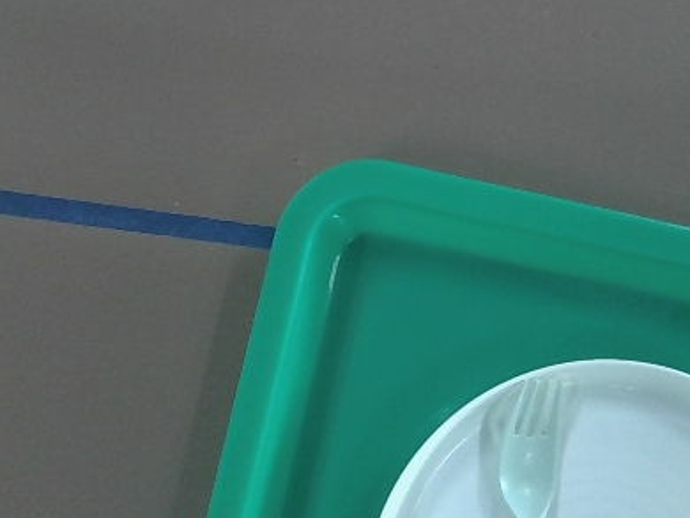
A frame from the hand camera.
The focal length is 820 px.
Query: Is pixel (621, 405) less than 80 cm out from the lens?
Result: yes
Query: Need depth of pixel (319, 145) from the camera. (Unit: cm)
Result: 34.5 cm
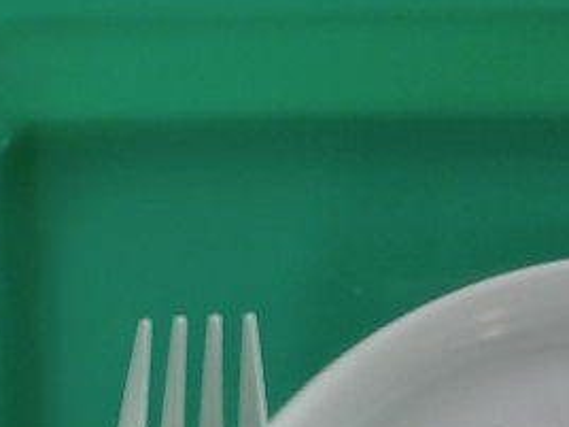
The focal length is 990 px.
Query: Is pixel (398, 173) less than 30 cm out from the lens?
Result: yes
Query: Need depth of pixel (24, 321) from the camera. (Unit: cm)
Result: 19.3 cm
